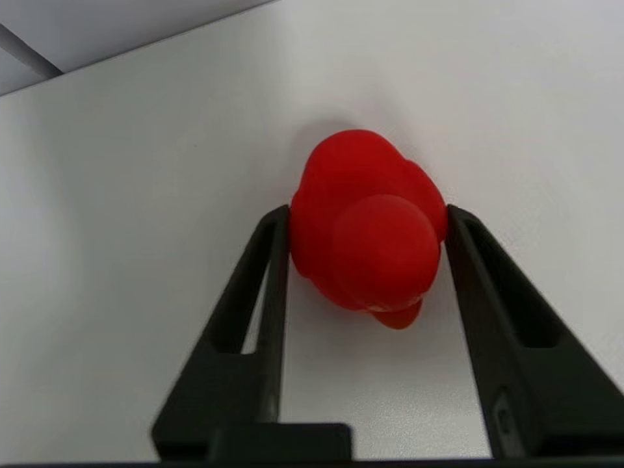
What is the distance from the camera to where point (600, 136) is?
0.466ft

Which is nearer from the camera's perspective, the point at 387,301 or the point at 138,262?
the point at 387,301

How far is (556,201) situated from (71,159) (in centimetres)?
16.9

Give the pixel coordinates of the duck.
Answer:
(368, 224)

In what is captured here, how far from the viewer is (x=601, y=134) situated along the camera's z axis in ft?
0.466

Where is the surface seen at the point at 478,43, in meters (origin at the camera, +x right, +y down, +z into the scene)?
(0.061, -0.070, 0.150)

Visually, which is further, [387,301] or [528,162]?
[528,162]

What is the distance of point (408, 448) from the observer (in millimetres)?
131

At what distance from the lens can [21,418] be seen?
0.139m

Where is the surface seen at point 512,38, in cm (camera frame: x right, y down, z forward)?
(7.4, -7.2, 14.9)

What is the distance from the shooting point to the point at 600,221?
13.8 centimetres

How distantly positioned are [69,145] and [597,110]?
0.617ft

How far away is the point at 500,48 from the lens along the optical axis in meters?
0.149

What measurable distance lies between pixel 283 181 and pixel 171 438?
0.309 feet

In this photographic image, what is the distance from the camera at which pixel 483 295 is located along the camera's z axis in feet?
0.321

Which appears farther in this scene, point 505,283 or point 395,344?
point 395,344

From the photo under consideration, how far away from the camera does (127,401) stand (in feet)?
0.453
